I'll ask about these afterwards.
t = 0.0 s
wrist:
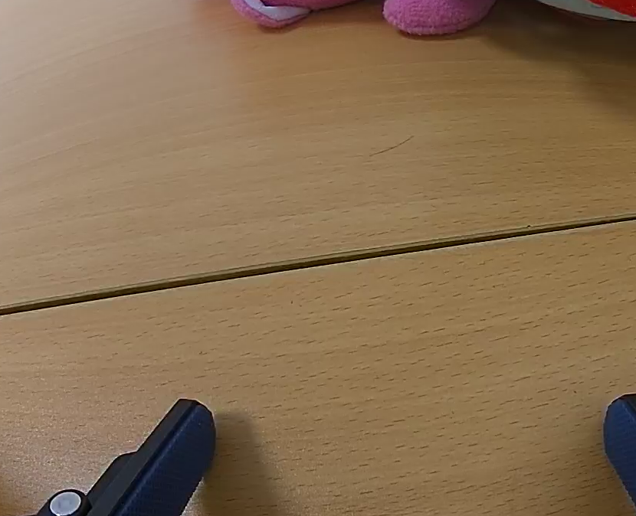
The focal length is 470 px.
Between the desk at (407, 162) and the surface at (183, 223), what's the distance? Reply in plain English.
Straight line: 8.3 centimeters.
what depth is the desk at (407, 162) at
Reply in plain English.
Its depth is about 16.6 centimeters.
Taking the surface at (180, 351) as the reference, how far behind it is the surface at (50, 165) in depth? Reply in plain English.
Around 7.5 centimeters, I think.
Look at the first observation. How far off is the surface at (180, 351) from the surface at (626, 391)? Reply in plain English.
Around 12.6 centimeters.
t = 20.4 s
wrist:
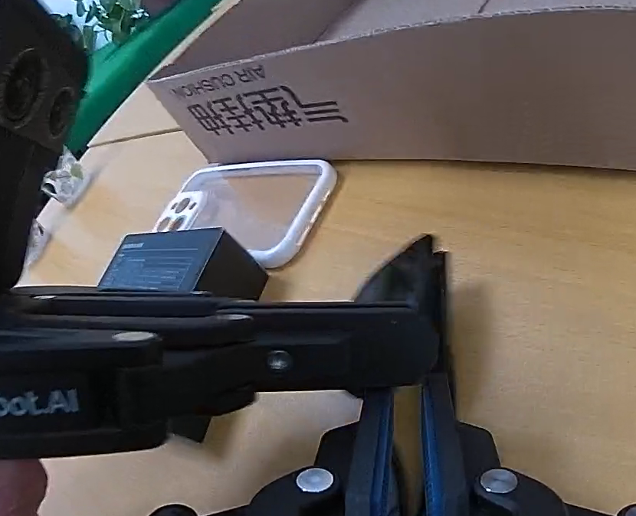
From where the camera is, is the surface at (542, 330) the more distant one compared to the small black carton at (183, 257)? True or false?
False
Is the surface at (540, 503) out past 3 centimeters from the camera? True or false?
True
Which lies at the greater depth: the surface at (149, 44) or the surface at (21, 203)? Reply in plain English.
The surface at (149, 44) is deeper.
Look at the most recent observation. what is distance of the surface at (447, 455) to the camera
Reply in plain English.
Its depth is about 8.0 centimeters.
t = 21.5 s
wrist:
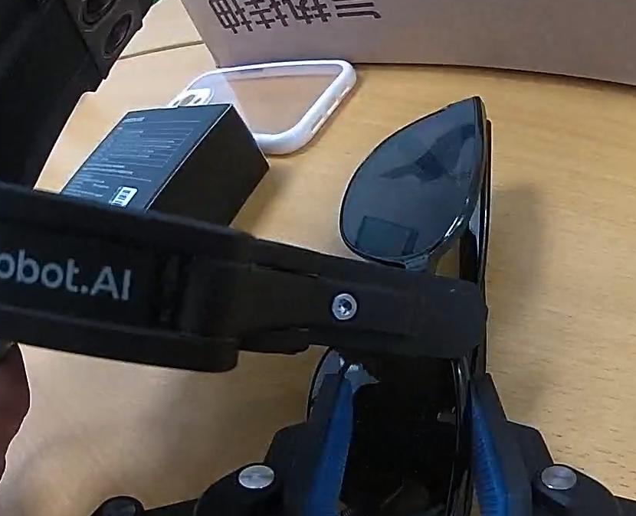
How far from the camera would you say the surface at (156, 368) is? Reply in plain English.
Maybe 18.8 centimeters.
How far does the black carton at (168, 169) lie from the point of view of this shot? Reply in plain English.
It's about 19.0 centimeters away.
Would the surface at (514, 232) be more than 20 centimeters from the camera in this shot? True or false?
False
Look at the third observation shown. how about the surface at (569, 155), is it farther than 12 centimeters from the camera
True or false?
True
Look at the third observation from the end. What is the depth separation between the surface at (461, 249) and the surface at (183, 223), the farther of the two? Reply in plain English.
2.6 centimeters behind.
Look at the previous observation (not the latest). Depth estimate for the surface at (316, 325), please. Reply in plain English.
It's roughly 10.3 centimeters from the lens.
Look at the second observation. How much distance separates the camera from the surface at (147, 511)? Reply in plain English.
Maybe 20.4 centimeters.
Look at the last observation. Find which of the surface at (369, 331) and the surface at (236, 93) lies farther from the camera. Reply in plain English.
The surface at (236, 93).
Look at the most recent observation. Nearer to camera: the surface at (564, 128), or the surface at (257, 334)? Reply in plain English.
The surface at (257, 334) is closer.
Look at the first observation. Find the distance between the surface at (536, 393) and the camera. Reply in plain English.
About 10.8 centimeters from the camera.
